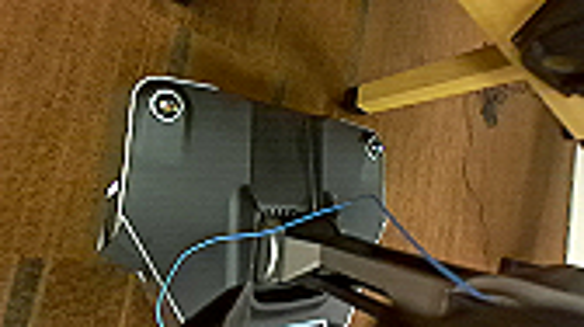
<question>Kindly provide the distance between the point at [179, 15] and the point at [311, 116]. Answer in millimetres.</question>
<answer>Approx. 444mm.</answer>
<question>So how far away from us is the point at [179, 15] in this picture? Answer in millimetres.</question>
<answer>Approx. 836mm.</answer>
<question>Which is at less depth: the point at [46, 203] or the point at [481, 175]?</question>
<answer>The point at [46, 203].</answer>
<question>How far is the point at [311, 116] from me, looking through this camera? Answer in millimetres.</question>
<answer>Approx. 797mm.</answer>
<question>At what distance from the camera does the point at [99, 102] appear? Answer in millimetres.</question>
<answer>Approx. 738mm.</answer>
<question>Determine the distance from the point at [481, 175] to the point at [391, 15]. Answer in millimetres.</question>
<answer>Approx. 1034mm.</answer>
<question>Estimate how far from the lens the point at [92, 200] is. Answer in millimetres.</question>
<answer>Approx. 730mm.</answer>
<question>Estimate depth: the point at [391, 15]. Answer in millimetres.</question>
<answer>Approx. 1330mm.</answer>
